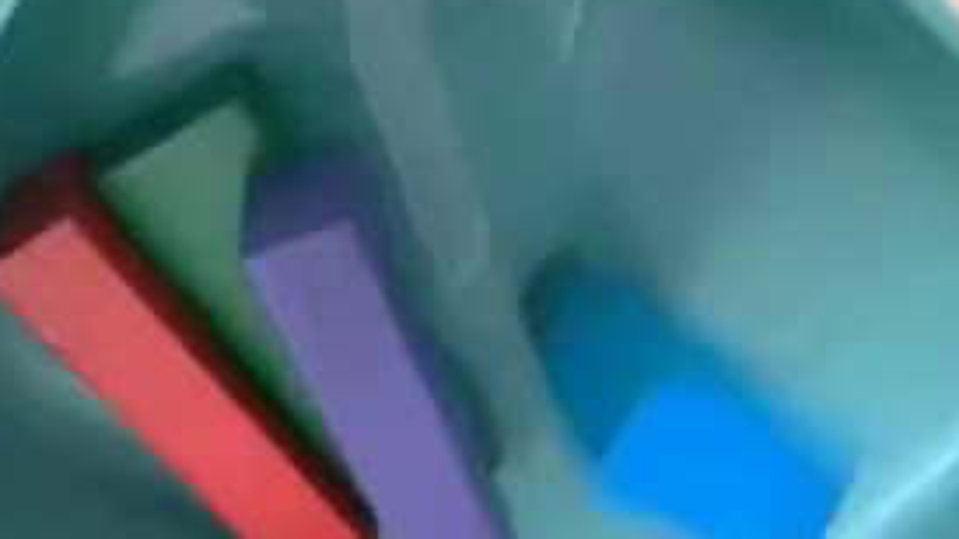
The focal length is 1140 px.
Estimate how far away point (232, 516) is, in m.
0.174
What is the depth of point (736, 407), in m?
0.193
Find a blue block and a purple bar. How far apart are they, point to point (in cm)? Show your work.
Blue block: at (684, 432), depth ~ 19.1 cm
Purple bar: at (386, 383), depth ~ 15.5 cm
Difference in the image plane ~ 4.7 cm
Depth difference = 19.1 - 15.5 = 3.6 cm
Total distance = sqrt(difference in the image plane**2 + depth difference**2) = sqrt(4.7**2 + 3.6**2) = 5.9 cm
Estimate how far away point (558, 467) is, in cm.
21.6
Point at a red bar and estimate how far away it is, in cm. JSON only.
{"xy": [176, 383], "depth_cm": 15.9}
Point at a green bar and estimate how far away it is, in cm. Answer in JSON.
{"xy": [204, 183], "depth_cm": 15.5}
